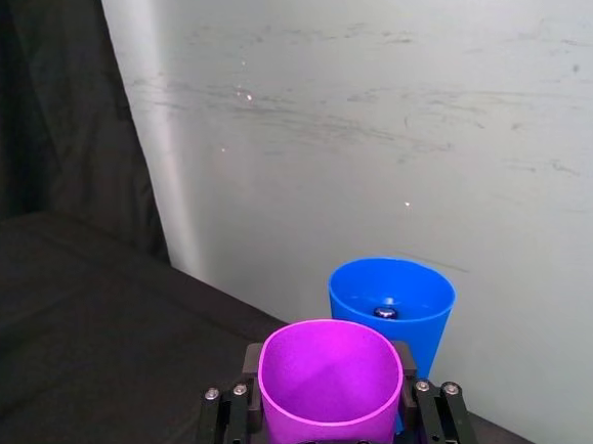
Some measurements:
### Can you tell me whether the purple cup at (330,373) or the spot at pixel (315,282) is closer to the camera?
the purple cup at (330,373)

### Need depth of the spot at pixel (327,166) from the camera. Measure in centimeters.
about 69.5 cm

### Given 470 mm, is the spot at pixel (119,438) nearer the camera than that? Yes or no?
yes

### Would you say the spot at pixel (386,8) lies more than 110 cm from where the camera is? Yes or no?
no

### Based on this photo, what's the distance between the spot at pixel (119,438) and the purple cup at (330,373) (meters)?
about 0.249 m

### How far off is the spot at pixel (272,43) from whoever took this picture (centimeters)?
about 66.8 cm

